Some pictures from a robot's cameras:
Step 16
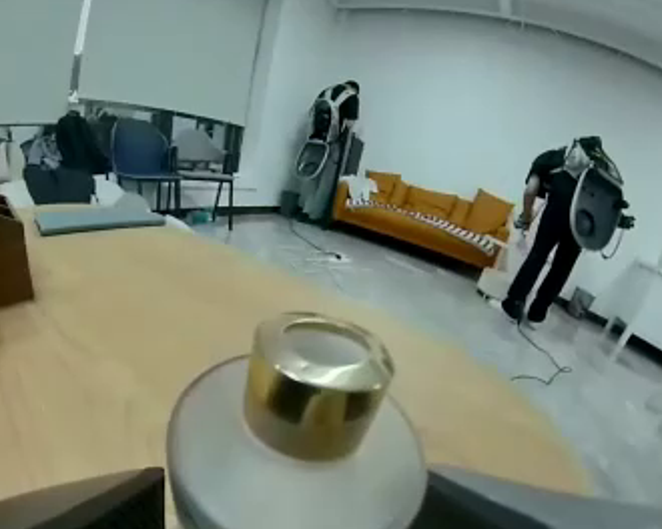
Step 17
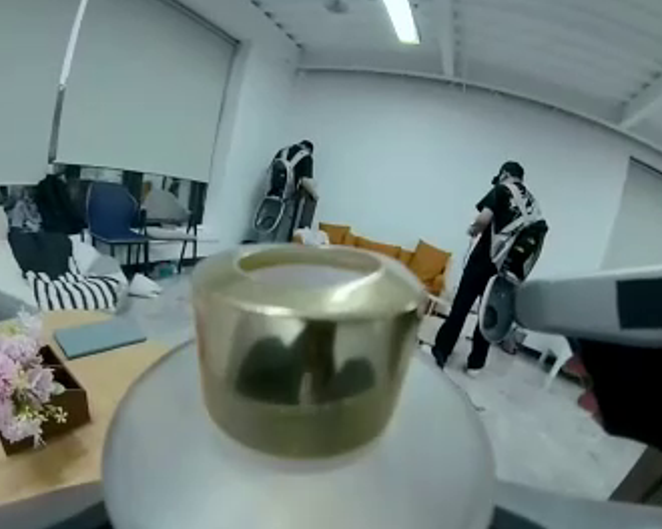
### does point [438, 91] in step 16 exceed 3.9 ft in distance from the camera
yes

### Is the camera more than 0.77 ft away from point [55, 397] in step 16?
no

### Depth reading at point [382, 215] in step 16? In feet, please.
9.5 ft

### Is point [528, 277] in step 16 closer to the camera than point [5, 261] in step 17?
no

